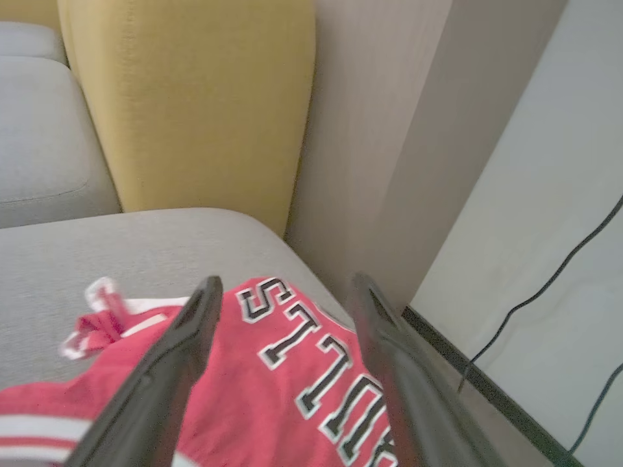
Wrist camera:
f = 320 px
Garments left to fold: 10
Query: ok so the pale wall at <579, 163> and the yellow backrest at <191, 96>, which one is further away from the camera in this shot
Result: pale wall
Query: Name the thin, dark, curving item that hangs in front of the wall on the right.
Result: It looks like a cable or cord.
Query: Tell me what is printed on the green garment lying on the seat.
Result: The garment is red, not green; it has pale lettering.
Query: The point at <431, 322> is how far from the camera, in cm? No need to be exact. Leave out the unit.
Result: 87
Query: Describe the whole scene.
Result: A piece of clothing with lettering and striped trim lies on a grey upholstered seat, with a yellow cushion-like section behind it. To the right are plain walls with dark cables hanging in front of them. Two blurry dark gripper fingers reach into the view from below.
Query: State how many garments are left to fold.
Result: There are 10 garments left to fold.
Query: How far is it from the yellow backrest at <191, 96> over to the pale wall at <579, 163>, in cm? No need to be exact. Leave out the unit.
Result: 65
